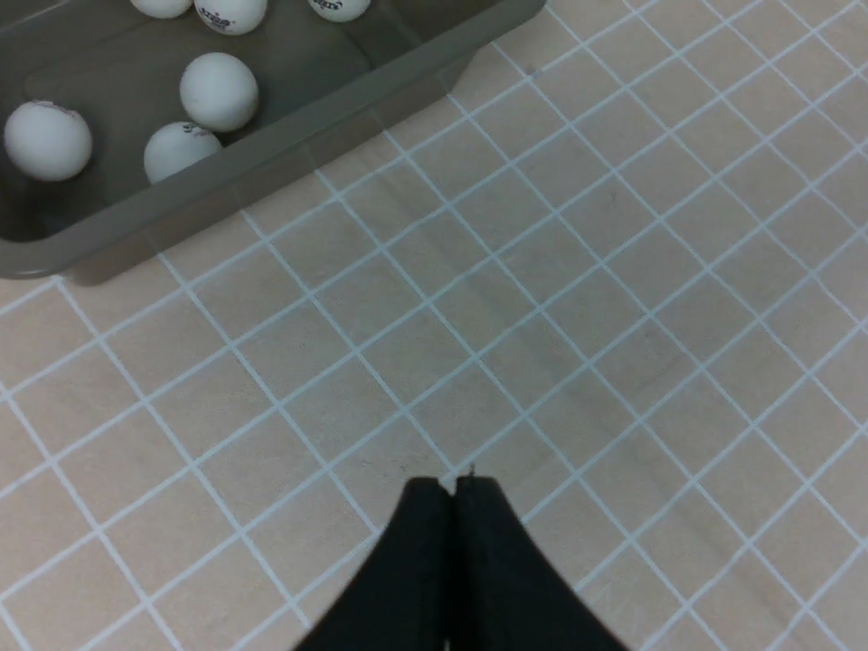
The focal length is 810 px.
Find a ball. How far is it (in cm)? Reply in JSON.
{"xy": [45, 129], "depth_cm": 39.5}
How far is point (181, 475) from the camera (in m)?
0.38
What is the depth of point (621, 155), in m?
0.49
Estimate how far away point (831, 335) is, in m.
0.46
